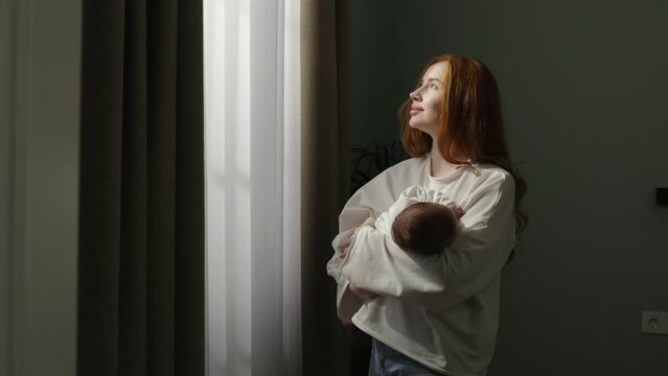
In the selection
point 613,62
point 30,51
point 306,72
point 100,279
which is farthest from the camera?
point 613,62

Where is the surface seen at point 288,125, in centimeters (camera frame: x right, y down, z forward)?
(-17, -23, 199)

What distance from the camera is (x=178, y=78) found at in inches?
55.1

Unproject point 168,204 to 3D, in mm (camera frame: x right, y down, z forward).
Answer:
(-414, 41, 1333)

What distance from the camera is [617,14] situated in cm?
231

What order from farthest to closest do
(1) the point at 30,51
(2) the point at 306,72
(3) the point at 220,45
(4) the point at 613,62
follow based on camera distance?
(4) the point at 613,62
(2) the point at 306,72
(3) the point at 220,45
(1) the point at 30,51

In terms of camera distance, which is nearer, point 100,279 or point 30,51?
point 30,51

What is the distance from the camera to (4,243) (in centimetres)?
67

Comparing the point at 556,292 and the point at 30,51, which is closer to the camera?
the point at 30,51

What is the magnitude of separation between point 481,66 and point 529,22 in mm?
1334

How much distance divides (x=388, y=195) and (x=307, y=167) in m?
0.60

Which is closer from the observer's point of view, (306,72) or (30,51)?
(30,51)

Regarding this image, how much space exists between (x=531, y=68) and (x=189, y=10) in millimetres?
1687

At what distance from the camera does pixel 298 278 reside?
6.48 ft

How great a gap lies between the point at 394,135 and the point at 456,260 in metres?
1.76

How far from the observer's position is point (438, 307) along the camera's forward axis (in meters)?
1.16

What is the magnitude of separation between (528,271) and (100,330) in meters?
1.93

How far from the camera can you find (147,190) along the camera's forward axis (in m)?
1.31

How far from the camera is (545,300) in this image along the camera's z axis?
7.98 feet

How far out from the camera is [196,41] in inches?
55.4

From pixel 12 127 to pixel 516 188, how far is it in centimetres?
112

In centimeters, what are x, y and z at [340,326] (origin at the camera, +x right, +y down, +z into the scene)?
(2, 53, 202)

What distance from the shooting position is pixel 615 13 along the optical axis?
2316mm
